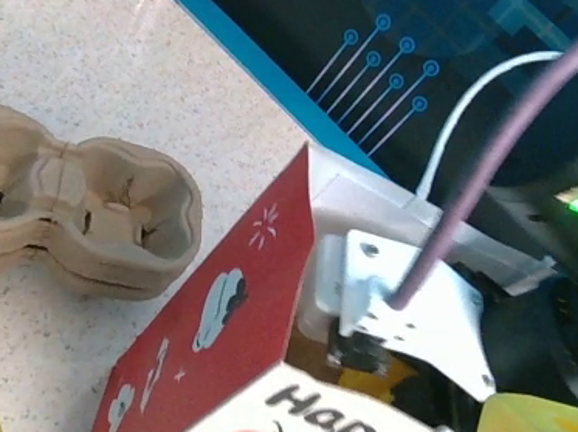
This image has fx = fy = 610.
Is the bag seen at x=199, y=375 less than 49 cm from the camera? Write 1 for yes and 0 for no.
1
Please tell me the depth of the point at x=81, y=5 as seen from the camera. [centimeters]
63.2 cm
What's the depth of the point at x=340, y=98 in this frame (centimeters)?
74.9 cm
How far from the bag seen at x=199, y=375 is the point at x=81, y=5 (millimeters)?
523 mm
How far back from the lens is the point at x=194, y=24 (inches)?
28.2 in
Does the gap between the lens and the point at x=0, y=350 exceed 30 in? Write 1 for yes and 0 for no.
0
